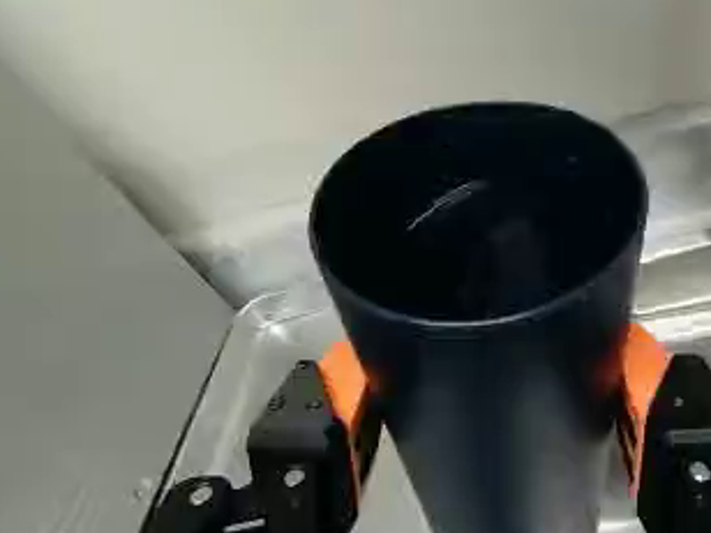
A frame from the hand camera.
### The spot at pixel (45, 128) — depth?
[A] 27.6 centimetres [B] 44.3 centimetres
[B] 44.3 centimetres

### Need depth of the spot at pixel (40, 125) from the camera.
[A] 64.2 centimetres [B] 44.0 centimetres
[B] 44.0 centimetres

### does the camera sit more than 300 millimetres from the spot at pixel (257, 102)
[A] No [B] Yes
[B] Yes

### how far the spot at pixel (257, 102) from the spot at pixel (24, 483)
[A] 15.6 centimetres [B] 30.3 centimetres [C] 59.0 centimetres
[B] 30.3 centimetres

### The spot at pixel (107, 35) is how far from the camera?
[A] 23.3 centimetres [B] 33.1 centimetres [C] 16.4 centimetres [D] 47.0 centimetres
[D] 47.0 centimetres

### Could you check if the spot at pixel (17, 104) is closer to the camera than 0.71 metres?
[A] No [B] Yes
[B] Yes

